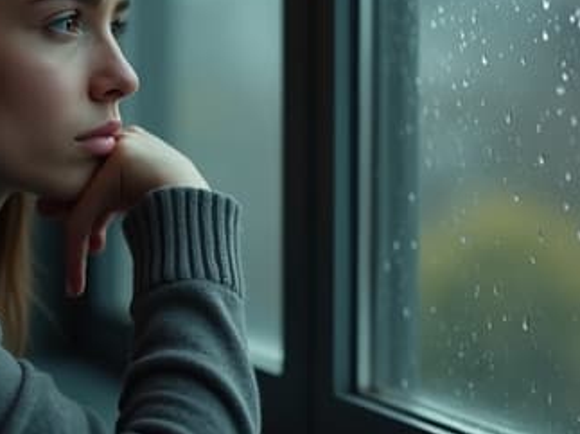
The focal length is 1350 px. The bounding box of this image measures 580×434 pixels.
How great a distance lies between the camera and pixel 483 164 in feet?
3.56

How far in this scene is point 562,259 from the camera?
972 mm

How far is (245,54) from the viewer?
1.64 meters

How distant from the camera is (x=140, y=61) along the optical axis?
2048 millimetres

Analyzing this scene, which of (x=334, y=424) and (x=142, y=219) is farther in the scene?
(x=334, y=424)

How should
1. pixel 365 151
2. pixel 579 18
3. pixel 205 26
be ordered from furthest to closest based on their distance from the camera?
pixel 205 26 → pixel 365 151 → pixel 579 18

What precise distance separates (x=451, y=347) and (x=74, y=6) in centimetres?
42

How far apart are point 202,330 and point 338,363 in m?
0.37

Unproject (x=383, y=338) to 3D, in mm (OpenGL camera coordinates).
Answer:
(87, -113, -1279)

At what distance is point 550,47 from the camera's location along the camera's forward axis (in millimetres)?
985

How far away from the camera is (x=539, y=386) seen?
3.36ft

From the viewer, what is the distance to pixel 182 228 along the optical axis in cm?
99

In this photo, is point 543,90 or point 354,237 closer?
point 543,90

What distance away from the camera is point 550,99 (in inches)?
38.9

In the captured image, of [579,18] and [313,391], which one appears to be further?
[313,391]

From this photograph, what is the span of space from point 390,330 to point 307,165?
0.60 feet

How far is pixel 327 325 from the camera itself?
1305mm

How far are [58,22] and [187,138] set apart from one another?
818mm

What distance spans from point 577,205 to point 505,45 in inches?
6.3

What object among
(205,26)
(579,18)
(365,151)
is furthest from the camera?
(205,26)

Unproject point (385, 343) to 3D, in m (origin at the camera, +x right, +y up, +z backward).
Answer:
(0.09, -0.12, -1.28)

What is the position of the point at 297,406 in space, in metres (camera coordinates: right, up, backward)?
(0.01, -0.19, -1.36)

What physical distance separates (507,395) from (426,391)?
0.14m
